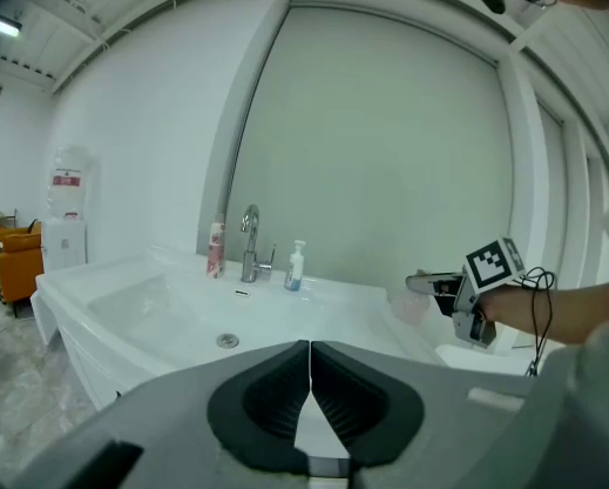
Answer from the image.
For pixel (174, 248) versus pixel (174, 342), closer to the camera is pixel (174, 342).
Seen from the camera, pixel (167, 275) lies at a depth of 540 mm.
The camera is separated from pixel (293, 326) by 535 mm.
From the lens, pixel (438, 180) is about 712 mm away.
